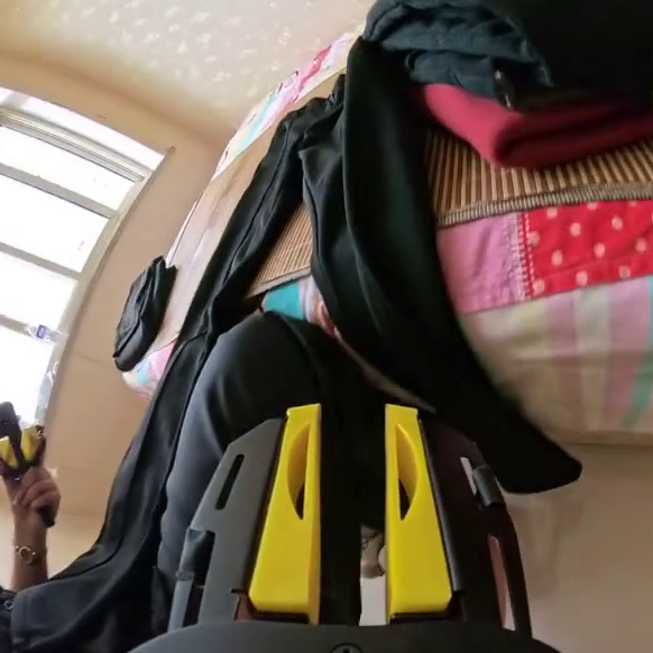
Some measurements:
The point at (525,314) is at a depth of 7.0 in.
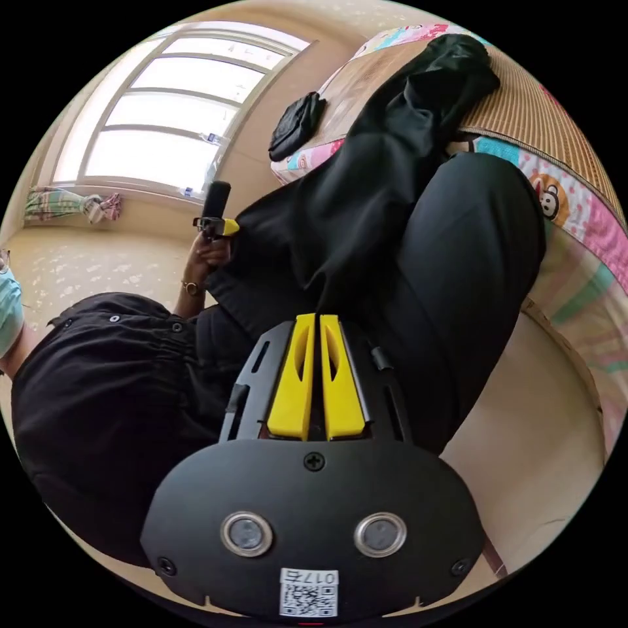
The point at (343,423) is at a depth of 2.4 in.
